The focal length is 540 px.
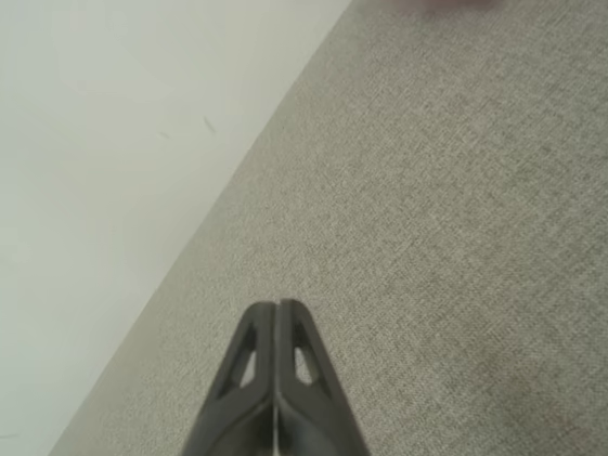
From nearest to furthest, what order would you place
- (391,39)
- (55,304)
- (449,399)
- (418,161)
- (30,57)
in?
(449,399) < (418,161) < (391,39) < (30,57) < (55,304)

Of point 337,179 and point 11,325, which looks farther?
point 11,325

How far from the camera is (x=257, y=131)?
0.561m

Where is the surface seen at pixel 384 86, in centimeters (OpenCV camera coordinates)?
(4.4, -7.7, 29.8)

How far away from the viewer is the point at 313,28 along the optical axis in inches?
20.35

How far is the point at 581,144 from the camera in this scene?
6.71 inches

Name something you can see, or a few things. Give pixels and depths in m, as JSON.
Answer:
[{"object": "grey upholstery", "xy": [522, 393], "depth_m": 0.148}]

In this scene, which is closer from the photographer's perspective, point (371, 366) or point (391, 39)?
point (371, 366)

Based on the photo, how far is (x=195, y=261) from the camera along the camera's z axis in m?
0.408

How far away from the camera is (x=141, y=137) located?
0.539 meters

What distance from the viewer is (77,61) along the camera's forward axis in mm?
490

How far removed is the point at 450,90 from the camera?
0.804 feet

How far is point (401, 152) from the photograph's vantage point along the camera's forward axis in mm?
252

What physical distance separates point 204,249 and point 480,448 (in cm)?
28.7

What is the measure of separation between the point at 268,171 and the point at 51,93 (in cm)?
26.0

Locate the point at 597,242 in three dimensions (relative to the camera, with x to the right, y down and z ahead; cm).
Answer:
(8.2, 0.4, 15.1)

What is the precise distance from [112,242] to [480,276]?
498mm

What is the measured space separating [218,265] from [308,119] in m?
0.117
